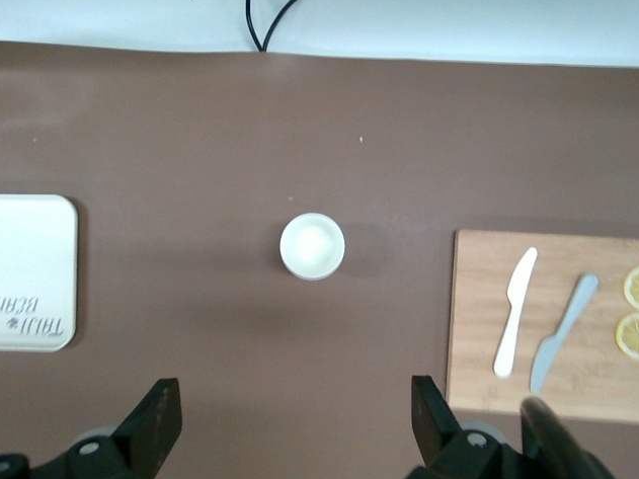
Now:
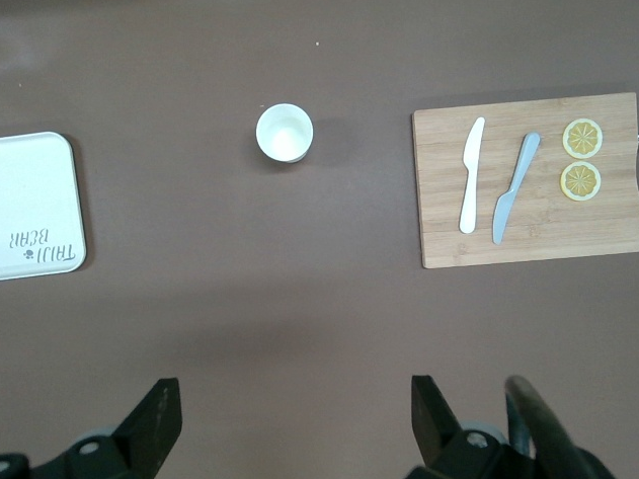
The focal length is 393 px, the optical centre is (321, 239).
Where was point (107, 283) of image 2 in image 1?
[93, 367]
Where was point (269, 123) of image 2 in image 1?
[296, 234]
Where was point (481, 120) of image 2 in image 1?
[533, 250]
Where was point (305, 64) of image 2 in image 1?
[344, 159]
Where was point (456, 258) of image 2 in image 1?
[484, 401]
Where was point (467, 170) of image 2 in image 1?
[510, 305]
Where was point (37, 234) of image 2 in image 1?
[26, 302]
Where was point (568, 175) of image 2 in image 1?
[626, 327]
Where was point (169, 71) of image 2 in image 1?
[195, 146]
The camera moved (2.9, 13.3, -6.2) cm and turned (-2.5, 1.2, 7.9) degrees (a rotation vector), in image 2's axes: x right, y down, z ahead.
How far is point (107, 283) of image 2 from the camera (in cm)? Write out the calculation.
Match in image 1: (93, 367)
Lens distortion: small
Corrected for the turn = (93, 367) rotated by (2.5, -1.2, -7.9) degrees = (104, 380)
Disparity in y = 380 - 283 = 97 px
Pixels from centre = 380 - 239 = 141 px
Depth = (focal length · move down - pixels from centre · move ahead) / disparity = (393 · 13.3 - 141 · (-6.2)) / 97 = (5226.9 - (-874.2)) / 97 = 6101.1 / 97 = 62.9 cm
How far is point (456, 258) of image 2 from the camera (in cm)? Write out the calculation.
Match in image 1: (484, 401)
Lens distortion: small
Corrected for the turn = (484, 401) rotated by (2.5, -1.2, -7.9) degrees = (491, 357)
Disparity in y = 357 - 258 = 99 px
Pixels from centre = 357 - 239 = 118 px
Depth = (focal length · move down - pixels from centre · move ahead) / disparity = (393 · 13.3 - 118 · (-6.2)) / 99 = (5226.9 - (-731.6)) / 99 = 5958.5 / 99 = 60.2 cm
